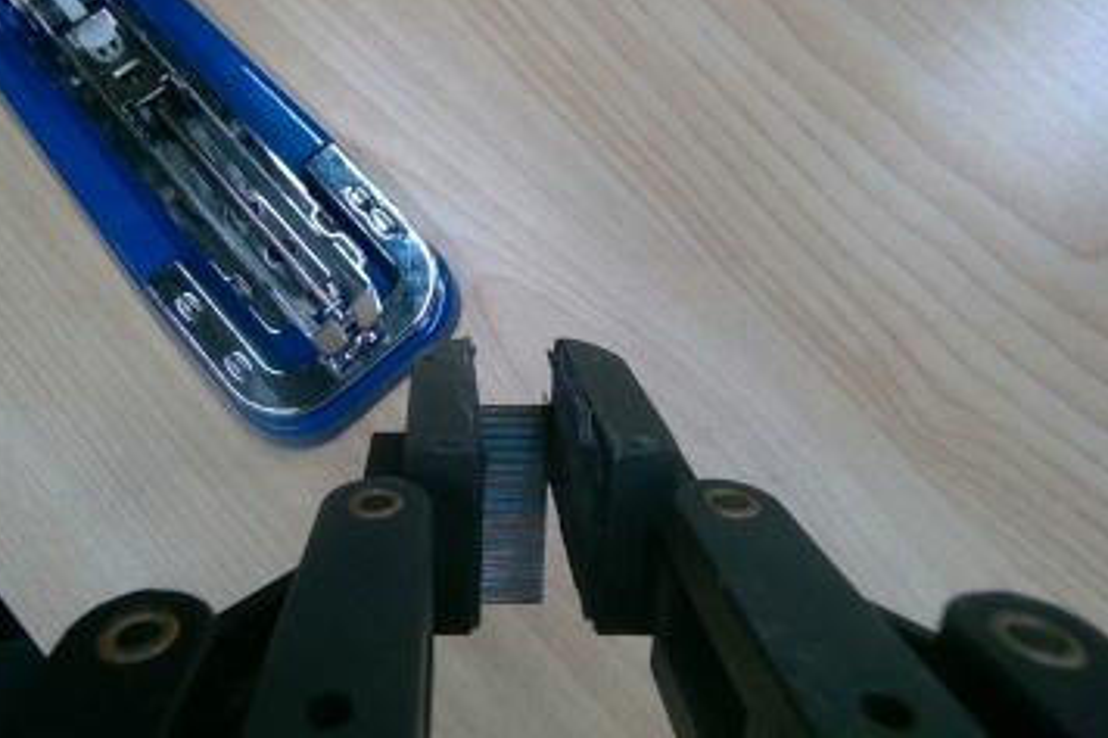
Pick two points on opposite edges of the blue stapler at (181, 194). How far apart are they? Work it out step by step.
Actual span ≈ 5.3 cm
Edges: (116, 254), (287, 100)
Span in the image = sqrt((287 - 116)^2 + (254 - 100)^2) = 230 px
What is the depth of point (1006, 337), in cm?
16.5
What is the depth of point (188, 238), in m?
0.14
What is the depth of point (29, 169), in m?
0.17
